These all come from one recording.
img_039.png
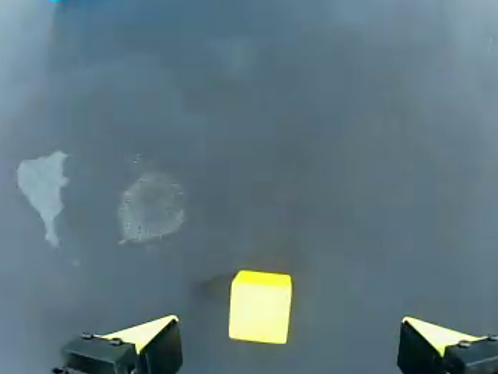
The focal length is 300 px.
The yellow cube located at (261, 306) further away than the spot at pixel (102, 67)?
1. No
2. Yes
1

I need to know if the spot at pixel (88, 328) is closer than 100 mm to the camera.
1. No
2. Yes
1

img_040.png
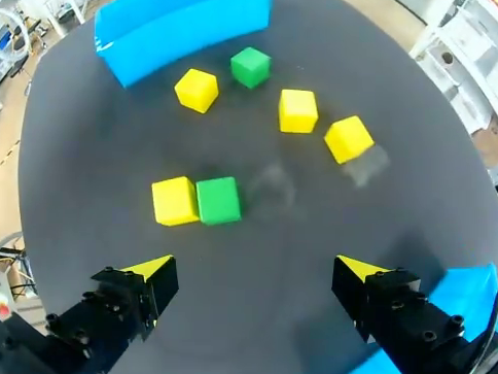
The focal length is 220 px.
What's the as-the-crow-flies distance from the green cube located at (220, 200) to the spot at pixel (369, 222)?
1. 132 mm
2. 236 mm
1

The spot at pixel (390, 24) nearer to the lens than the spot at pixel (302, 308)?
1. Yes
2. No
2

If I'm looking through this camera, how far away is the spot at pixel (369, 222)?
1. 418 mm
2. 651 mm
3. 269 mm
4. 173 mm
4

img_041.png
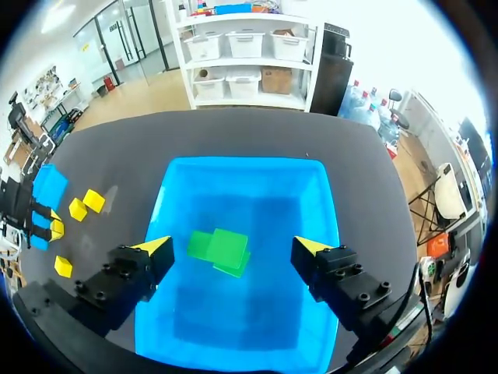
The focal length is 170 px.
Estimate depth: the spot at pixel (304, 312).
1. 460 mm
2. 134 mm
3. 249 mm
2

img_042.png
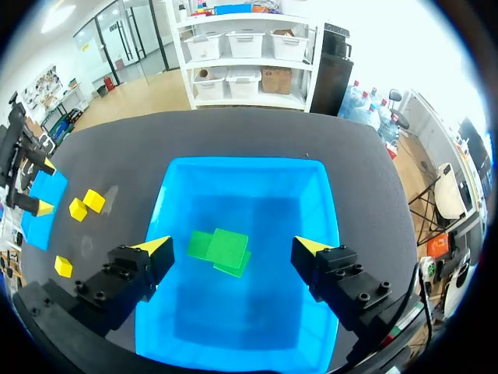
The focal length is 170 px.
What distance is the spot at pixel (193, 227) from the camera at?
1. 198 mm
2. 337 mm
1

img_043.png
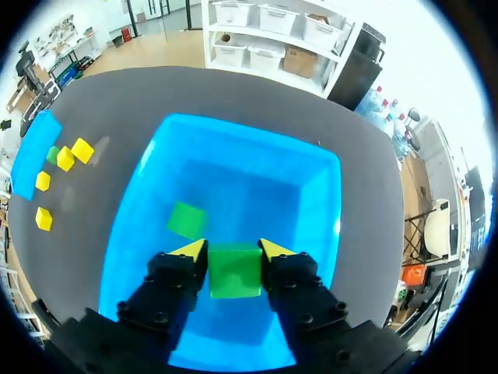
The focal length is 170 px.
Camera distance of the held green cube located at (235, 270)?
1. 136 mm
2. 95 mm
2

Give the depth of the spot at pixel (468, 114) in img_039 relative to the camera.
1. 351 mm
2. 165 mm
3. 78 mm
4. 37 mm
2

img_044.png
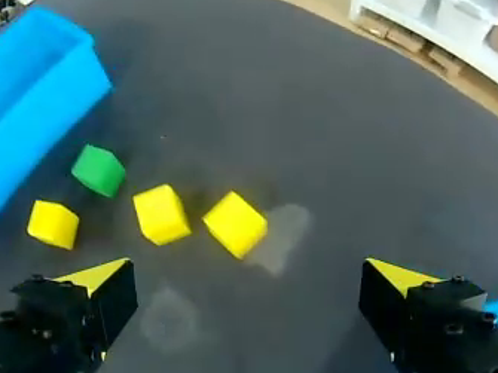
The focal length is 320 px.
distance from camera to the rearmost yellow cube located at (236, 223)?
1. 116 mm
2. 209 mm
2

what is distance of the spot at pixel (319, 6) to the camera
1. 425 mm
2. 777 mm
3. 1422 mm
3

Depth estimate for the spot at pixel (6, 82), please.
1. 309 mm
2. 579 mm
1

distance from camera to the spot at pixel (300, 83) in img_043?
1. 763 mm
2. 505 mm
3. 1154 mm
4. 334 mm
3

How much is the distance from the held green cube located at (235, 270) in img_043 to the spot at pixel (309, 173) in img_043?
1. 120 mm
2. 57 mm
1

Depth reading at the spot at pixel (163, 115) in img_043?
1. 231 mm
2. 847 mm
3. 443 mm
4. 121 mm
1

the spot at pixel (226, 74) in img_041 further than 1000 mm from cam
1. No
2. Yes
2

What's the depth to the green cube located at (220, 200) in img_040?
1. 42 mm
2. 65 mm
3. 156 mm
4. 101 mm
3

